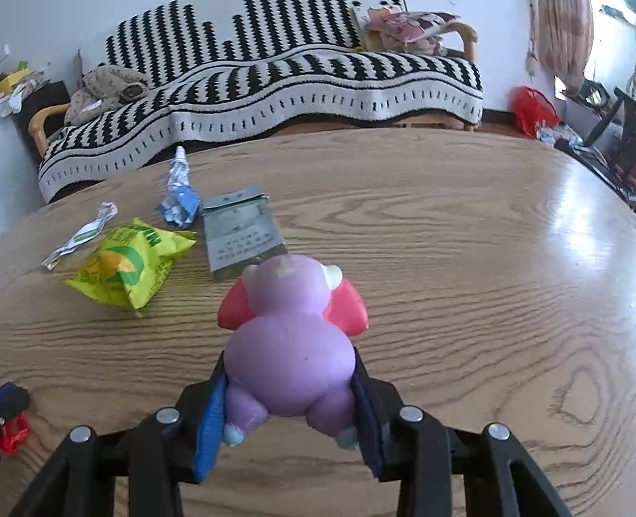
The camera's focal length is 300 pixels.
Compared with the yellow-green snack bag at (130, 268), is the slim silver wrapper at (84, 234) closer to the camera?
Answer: nope
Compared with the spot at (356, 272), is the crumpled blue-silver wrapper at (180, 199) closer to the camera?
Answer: nope
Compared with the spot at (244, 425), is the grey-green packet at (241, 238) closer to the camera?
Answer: nope
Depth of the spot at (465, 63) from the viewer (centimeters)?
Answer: 82.8 cm
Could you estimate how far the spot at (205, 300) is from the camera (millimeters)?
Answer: 196 mm
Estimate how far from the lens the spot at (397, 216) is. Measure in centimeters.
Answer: 24.6 cm
